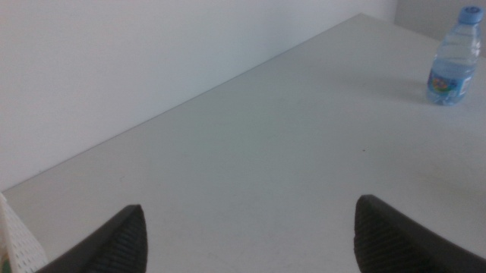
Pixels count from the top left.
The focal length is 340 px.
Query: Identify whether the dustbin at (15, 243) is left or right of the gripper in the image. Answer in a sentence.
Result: The lateral correction needed for the dustbin at (15, 243) is to the left.
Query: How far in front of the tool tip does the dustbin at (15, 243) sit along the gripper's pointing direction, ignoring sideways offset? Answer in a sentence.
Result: The forward offset of the dustbin at (15, 243) from the gripper's fingertips along the gripper's axis is 20.3 centimetres.
